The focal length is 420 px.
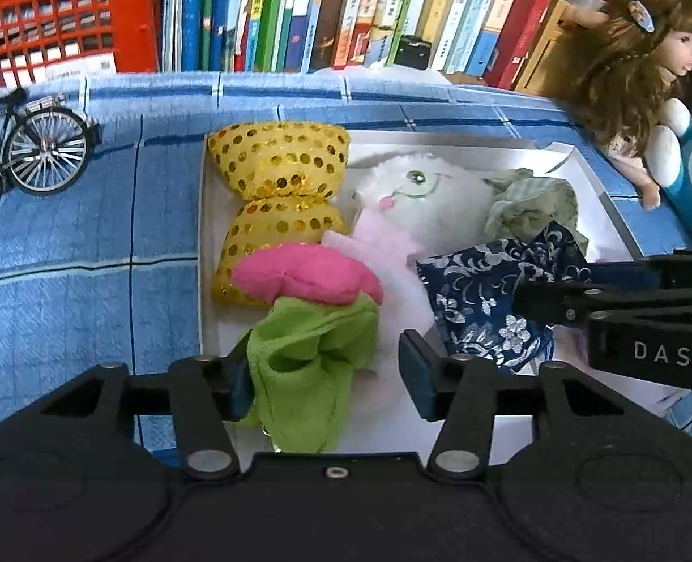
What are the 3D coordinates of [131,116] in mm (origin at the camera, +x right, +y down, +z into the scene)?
(-161, -119, 270)

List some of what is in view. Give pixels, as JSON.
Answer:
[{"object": "green-and-pink pouch", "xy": [307, 326]}]

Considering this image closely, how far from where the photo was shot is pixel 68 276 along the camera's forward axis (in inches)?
7.97

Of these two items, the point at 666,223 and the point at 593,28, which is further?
the point at 666,223

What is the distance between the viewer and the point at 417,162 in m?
0.254

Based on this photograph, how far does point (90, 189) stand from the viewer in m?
0.236

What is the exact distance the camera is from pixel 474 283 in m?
0.204

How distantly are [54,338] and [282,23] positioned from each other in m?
0.299

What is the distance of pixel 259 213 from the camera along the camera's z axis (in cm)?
21.2

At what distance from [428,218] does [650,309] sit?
5.23 inches

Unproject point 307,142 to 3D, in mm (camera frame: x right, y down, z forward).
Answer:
(-21, -76, 226)

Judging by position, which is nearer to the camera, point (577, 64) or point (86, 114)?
point (86, 114)

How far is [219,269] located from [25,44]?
235mm

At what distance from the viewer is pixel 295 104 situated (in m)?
0.318

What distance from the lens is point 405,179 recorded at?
0.243 meters

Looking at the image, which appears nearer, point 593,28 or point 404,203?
point 404,203

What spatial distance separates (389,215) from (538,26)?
308 mm

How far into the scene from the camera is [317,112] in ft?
1.053
